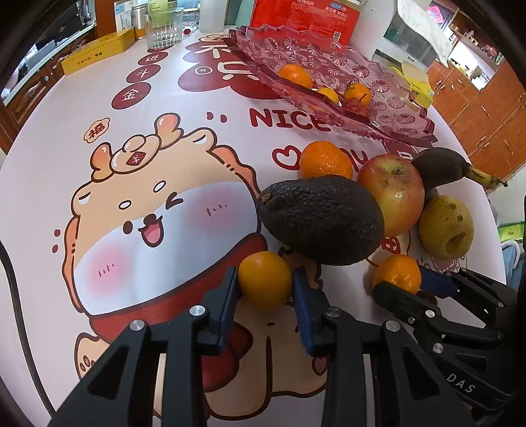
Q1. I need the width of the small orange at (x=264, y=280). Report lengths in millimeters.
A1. The small orange at (x=264, y=280): about 30 mm.

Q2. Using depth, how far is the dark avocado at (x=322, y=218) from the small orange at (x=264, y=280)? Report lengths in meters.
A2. About 0.045 m, straight-line.

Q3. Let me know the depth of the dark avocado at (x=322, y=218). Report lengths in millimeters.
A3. That's 105 mm.

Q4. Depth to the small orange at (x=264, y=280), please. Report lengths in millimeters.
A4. Estimated at 104 mm.

